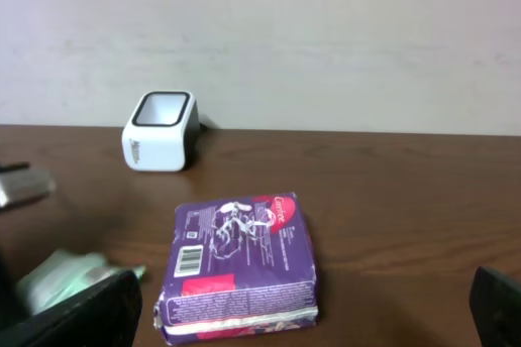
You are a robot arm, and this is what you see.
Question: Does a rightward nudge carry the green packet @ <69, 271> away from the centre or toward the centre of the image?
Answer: Toward the centre.

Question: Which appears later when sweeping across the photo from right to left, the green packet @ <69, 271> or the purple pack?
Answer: The green packet.

